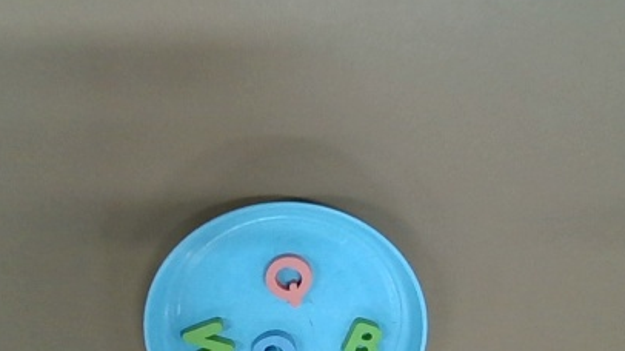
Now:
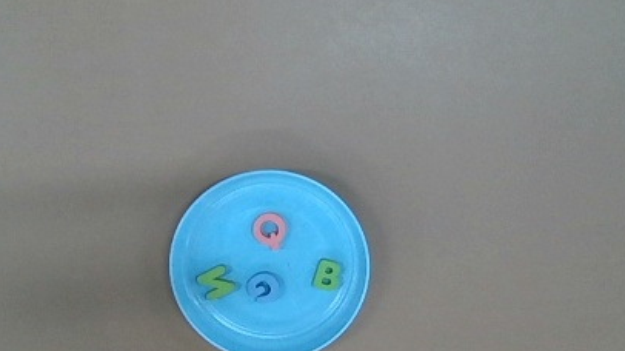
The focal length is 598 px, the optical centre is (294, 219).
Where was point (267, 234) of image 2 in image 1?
[284, 284]
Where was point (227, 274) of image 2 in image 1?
[224, 332]
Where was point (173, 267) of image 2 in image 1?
[149, 320]
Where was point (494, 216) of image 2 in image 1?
[604, 274]
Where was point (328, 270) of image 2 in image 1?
[366, 335]
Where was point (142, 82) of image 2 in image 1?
[109, 54]
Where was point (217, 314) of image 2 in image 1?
out of view
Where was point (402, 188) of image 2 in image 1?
[481, 230]
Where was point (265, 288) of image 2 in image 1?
out of view
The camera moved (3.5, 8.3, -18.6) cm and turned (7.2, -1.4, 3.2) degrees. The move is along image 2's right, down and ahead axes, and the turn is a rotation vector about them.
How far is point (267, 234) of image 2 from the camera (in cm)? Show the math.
In image 1: (284, 284)
Lens distortion: small
Corrected for the turn = (284, 284) rotated by (-7.2, 1.4, -3.2) degrees = (304, 362)
Disparity in y = 362 - 234 = 128 px
Pixels from centre = 362 - 219 = 143 px
Depth = (focal length * move down - pixels from centre * move ahead) / disparity = (598 * 8.3 - 143 * (-18.6)) / 128 = (4963.4 - (-2659.8)) / 128 = 7623.2 / 128 = 59.6 cm
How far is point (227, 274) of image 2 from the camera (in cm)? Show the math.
In image 1: (224, 332)
Lens distortion: small
Corrected for the turn = (224, 332) rotated by (-7.2, 1.4, -3.2) degrees = (245, 415)
Disparity in y = 415 - 274 = 141 px
Pixels from centre = 415 - 219 = 196 px
Depth = (focal length * move down - pixels from centre * move ahead) / disparity = (598 * 8.3 - 196 * (-18.6)) / 141 = (4963.4 - (-3645.6)) / 141 = 8609 / 141 = 61.1 cm
